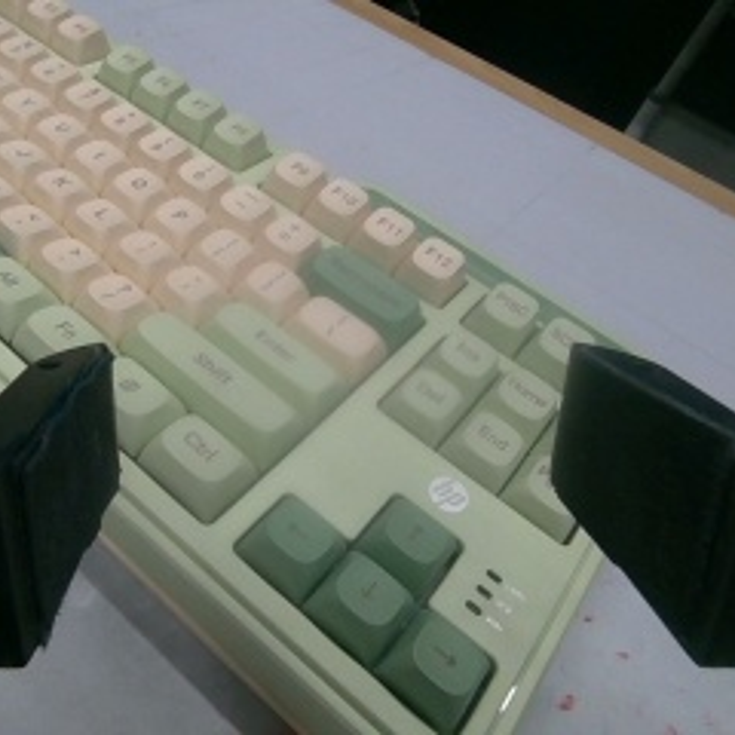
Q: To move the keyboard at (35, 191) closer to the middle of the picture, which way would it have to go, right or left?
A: right
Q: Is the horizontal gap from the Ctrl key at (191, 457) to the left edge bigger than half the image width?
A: no
